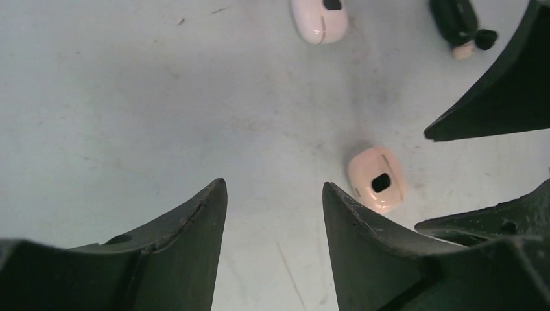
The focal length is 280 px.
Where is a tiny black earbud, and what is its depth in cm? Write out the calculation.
Pixel: (485, 38)
Edge pixels: (482, 49), (488, 30)
Size in pixels = √((488 − 482)² + (49 − 30)²) = 20 px
Real size ≈ 2.2 cm
Distance = focal length × real size / size in pixels = 280 × 2.2 / 20 = 30.8 cm
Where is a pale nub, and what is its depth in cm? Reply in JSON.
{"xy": [463, 52], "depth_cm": 28.7}
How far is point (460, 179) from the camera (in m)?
0.282
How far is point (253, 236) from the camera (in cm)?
21.1
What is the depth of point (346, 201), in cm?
11.6
